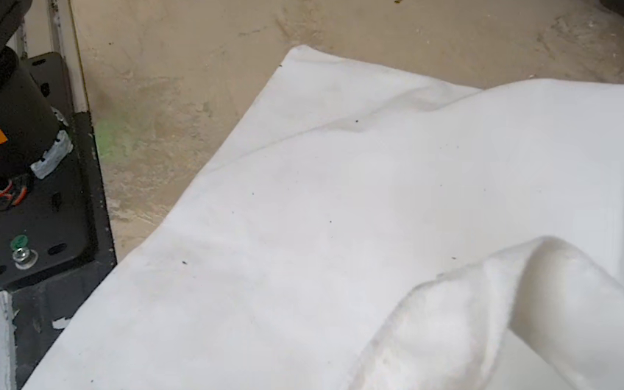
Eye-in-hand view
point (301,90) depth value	36.1 cm
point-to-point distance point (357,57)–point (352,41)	1.9 cm
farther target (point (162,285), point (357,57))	point (357,57)
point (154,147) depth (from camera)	35.1 cm
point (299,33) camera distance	41.2 cm
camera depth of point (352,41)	39.8 cm
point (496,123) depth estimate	31.0 cm
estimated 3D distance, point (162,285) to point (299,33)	22.8 cm
